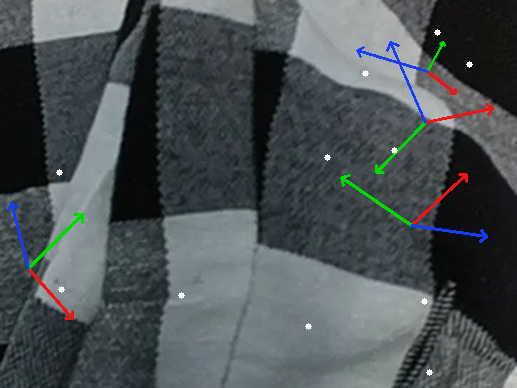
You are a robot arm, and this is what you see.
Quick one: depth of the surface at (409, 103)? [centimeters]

14.0cm

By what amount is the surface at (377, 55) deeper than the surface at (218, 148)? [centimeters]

2.1cm

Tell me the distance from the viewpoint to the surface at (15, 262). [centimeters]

13.9cm

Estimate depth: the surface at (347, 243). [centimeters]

12.8cm

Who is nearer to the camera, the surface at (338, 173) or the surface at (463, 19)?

The surface at (338, 173)

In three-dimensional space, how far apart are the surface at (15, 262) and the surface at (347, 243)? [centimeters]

7.8cm

